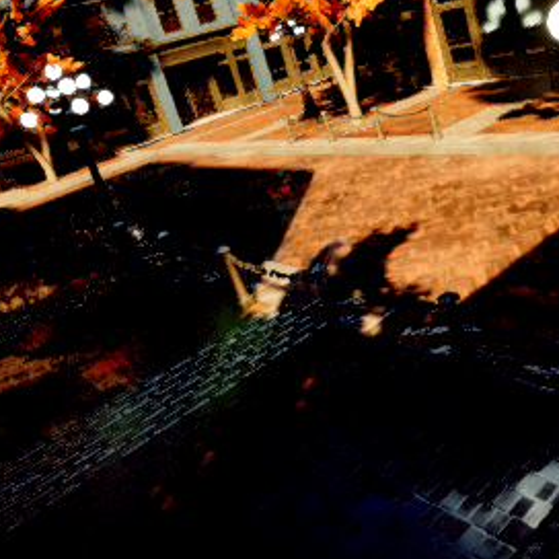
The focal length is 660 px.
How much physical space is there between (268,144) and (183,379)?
13.6 metres

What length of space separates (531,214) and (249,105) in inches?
969

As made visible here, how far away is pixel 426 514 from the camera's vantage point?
4.68m

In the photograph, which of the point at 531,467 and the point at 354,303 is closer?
the point at 531,467

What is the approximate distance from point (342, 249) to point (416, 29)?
44.8 ft

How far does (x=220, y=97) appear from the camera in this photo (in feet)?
105

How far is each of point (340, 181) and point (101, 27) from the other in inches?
732

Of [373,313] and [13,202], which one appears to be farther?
[13,202]

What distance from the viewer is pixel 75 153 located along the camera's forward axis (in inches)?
1117

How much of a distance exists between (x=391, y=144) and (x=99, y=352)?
868 centimetres

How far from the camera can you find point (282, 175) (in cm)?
1640

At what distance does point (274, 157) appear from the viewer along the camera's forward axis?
18.9 meters

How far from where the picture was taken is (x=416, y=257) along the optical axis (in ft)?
29.7

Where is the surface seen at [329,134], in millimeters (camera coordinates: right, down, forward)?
(1412, -3969, 17641)

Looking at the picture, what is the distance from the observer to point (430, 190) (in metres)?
11.6

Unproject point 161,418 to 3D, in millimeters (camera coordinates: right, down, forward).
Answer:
(-1121, 1355, 7174)

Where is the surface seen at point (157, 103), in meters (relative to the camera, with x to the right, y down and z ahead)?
(-5.25, -7.87, 29.77)

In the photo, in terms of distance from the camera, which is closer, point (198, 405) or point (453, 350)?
point (453, 350)

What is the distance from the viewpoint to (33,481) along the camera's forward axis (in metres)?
6.94

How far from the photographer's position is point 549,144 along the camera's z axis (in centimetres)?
1131

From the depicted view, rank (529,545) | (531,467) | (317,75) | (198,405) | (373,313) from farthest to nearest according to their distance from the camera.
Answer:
(317,75), (373,313), (198,405), (531,467), (529,545)

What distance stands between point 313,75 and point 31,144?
14.5 meters

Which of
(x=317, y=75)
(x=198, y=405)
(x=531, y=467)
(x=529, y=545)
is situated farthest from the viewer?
(x=317, y=75)
